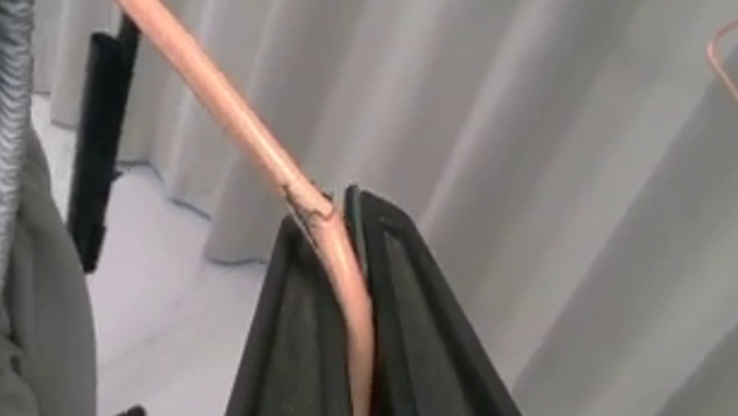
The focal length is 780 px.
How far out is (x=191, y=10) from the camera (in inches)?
60.55

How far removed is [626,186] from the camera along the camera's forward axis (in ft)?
3.820

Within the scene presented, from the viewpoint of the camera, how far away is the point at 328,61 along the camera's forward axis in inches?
55.85

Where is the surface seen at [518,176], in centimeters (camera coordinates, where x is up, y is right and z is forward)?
(4.9, 22.7, 126.6)

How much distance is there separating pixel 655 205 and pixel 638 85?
0.558ft

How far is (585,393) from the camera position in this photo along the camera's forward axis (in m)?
1.321

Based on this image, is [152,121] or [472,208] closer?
[472,208]

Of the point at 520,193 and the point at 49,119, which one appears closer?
the point at 520,193

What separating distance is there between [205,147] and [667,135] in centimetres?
90.9

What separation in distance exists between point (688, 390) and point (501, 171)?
416 millimetres

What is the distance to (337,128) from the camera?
1465mm

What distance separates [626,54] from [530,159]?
0.698ft

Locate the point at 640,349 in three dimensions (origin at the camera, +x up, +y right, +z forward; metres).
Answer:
(-0.218, 0.409, 1.237)

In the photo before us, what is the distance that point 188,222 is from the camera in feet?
5.559

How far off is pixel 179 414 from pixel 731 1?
1.017 m

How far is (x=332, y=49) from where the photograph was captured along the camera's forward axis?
1406mm

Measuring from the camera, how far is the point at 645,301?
1210 mm

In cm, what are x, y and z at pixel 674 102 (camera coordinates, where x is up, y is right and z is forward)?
(14.1, 40.2, 109.9)

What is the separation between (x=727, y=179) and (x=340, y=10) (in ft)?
2.187

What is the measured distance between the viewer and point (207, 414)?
4.285 feet
